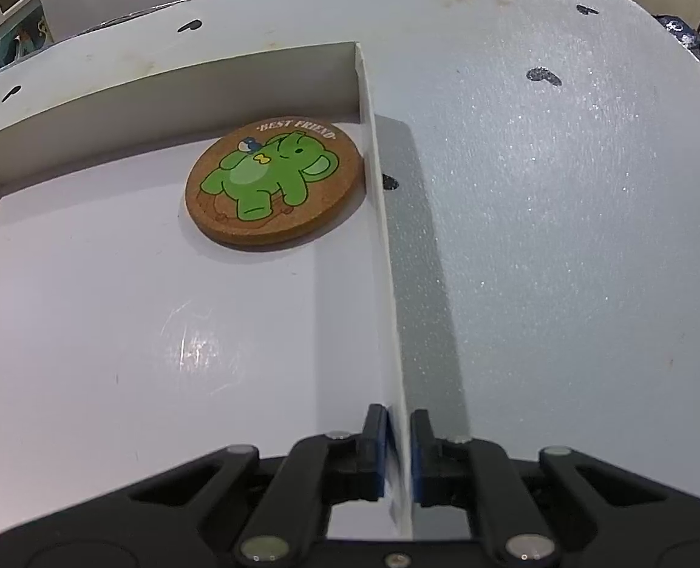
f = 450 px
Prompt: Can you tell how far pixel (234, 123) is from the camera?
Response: 274 mm

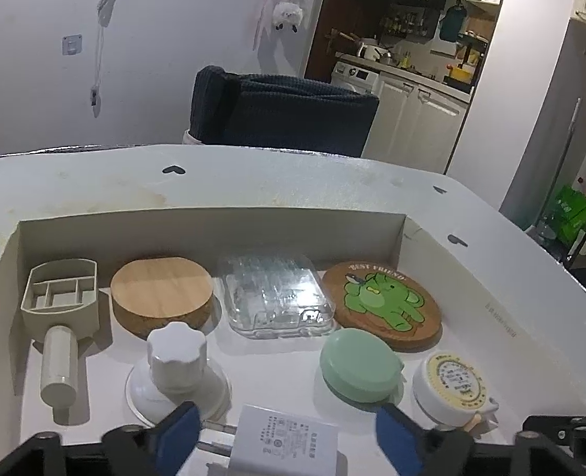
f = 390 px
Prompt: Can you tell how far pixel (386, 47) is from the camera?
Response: 3082 mm

